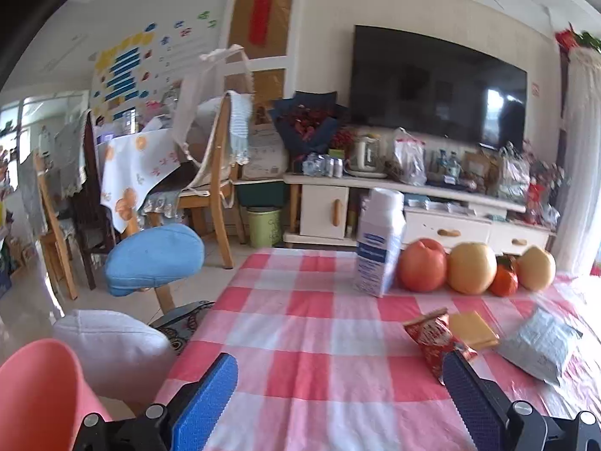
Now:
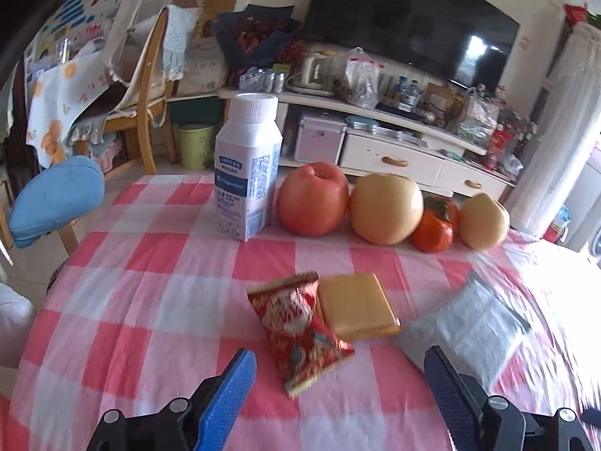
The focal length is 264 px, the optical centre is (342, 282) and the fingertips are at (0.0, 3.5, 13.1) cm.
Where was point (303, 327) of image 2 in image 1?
[448, 339]
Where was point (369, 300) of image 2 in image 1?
[478, 325]
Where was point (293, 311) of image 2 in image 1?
[440, 331]
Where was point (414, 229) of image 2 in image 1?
[492, 280]
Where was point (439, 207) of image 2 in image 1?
[506, 262]
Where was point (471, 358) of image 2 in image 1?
[546, 353]
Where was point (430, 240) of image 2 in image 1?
[503, 287]
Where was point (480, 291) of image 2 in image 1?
[544, 314]
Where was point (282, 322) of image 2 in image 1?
[434, 338]
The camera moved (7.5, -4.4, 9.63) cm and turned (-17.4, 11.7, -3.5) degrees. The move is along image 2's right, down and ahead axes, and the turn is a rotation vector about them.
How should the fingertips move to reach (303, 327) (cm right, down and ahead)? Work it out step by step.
In image 1: (448, 339)
Lens distortion: too large to triangulate
Estimated depth ≈ 16.5 cm
Right of the camera = (x - centre x) × depth / focal length = (303 - 342) × 16.5 / 264 = -2.4 cm
Down from the camera = (y - centre y) × depth / focal length = (327 - 282) × 16.5 / 264 = 2.8 cm
From the fingertips = (right, down, depth) - fingertips = (-2.4, 2.8, 16.5) - (0.0, 3.5, 13.1) = (-2.4, -0.7, 3.4) cm
Is that point where the fingertips would close? no
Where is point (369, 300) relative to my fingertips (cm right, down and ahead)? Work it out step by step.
In image 1: (478, 325)
Lens distortion: too large to triangulate
Estimated depth ≈ 20.8 cm
Right of the camera = (x - centre x) × depth / focal length = (369 - 342) × 20.8 / 264 = 2.1 cm
Down from the camera = (y - centre y) × depth / focal length = (300 - 282) × 20.8 / 264 = 1.4 cm
From the fingertips = (right, down, depth) - fingertips = (2.1, 1.4, 20.8) - (0.0, 3.5, 13.1) = (2.1, -2.1, 7.7) cm
Is that point where the fingertips would close? no
